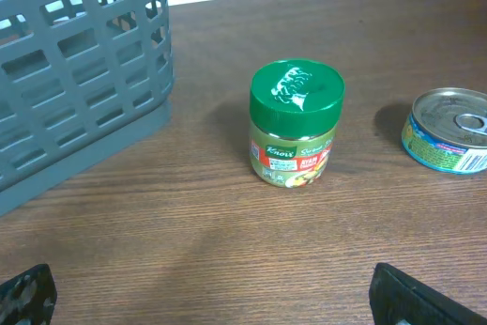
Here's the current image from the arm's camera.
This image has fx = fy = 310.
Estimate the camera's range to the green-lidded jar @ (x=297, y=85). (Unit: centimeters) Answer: Roughly 21.8 cm from the viewpoint.
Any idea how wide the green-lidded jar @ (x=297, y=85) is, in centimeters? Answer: About 6.0 cm across.
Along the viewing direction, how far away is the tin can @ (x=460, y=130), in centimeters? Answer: Estimated at 24.6 cm.
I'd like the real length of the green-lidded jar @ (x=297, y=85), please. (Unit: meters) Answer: I'd say 0.101 m.
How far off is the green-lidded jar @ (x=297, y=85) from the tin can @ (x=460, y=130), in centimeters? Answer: Best guess: 14.6 cm.
